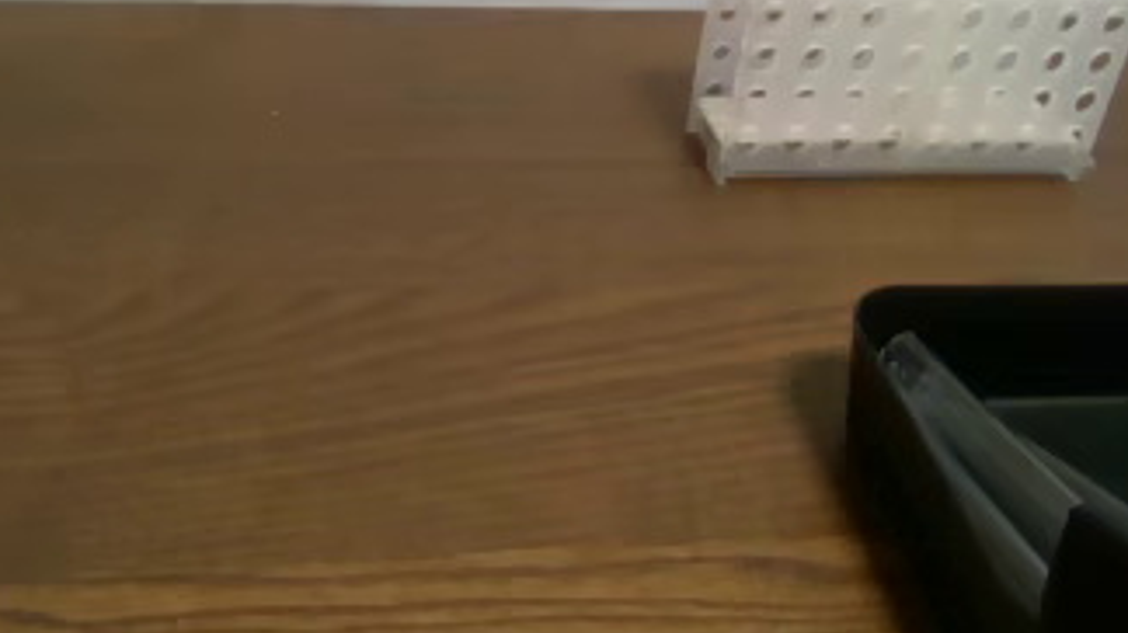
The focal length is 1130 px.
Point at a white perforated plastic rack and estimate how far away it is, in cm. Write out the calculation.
Location: (896, 64)
Opposite edges: (698, 62), (1122, 62)
Size in the image = 1122 - 698 = 424 px
Real size ≈ 18.8 cm
Depth = focal length · real size / size in the image = 1130 · 18.8 / 424 = 50.1 cm
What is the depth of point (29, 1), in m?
0.608
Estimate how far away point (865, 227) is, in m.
0.469
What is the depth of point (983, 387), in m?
0.371
